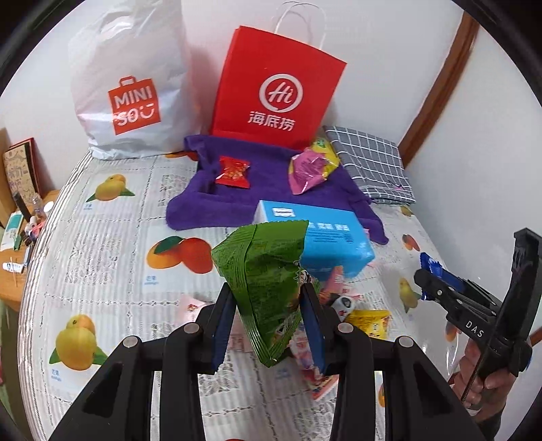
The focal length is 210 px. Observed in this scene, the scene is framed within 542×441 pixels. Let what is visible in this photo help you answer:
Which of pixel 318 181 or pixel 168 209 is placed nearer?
pixel 168 209

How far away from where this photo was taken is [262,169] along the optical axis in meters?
0.406

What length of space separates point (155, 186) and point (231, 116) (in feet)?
0.660

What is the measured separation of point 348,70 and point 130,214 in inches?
23.63

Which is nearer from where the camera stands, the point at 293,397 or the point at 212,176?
the point at 293,397

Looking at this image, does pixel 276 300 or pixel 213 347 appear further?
pixel 276 300

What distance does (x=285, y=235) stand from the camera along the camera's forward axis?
11.3cm

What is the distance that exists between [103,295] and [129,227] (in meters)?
0.101

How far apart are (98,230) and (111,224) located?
0.022 m

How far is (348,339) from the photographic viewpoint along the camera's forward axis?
68mm

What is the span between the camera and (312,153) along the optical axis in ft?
1.234

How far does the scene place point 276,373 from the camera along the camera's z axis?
17.9 cm

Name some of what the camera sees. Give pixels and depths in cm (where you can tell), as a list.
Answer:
- green snack packet [268, 271]: 10.9 cm
- wooden shelf [8, 287]

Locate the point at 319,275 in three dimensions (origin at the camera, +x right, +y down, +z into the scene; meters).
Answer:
(0.067, 0.051, 0.260)

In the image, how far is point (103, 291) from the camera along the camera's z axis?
6.82 inches

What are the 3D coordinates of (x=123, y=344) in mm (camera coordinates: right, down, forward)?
(-58, 43, 60)

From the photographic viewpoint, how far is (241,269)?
10.7cm

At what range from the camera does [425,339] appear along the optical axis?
0.836ft
